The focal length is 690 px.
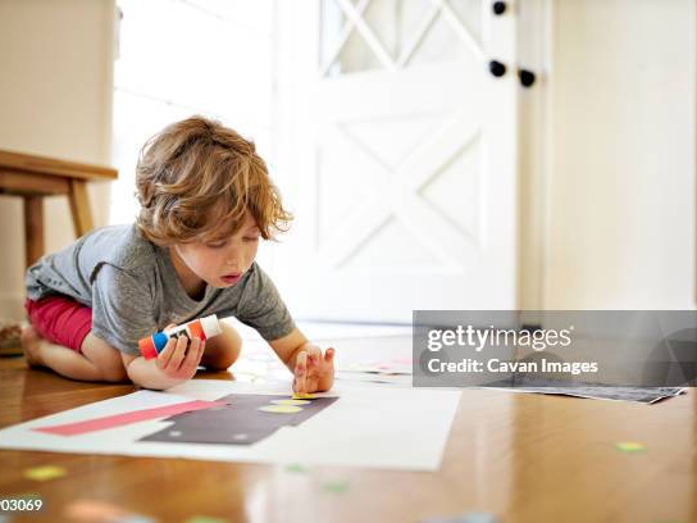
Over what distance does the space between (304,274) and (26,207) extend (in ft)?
3.69

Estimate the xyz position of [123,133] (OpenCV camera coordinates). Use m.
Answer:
(-0.83, -0.47, 2.55)

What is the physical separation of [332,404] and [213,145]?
1.30 feet

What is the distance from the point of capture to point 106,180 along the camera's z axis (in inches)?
74.5

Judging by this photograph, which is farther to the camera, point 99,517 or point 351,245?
point 351,245

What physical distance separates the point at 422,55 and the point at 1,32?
1.42 metres

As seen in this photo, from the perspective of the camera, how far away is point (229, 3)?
118 inches

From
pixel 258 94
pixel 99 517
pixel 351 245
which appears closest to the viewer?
pixel 99 517

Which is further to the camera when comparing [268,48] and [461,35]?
[268,48]

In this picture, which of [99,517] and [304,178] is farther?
[304,178]

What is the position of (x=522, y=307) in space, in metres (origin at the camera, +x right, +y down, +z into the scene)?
(0.60, 0.16, 2.41)

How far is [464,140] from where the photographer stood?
2.46 metres

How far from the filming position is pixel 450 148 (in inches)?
98.3

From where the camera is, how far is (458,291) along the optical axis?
2465 millimetres

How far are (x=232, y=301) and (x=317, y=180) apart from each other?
5.52ft

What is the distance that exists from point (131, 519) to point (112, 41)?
2.10 meters

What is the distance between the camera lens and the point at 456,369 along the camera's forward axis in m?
1.21

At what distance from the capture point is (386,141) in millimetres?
2632

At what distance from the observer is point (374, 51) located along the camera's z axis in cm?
268

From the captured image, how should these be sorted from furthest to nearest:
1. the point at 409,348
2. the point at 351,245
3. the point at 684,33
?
1. the point at 351,245
2. the point at 684,33
3. the point at 409,348

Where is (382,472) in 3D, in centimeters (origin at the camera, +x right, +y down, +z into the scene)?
(3, 17, 57)

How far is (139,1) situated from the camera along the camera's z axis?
99.4 inches

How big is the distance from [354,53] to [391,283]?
93cm
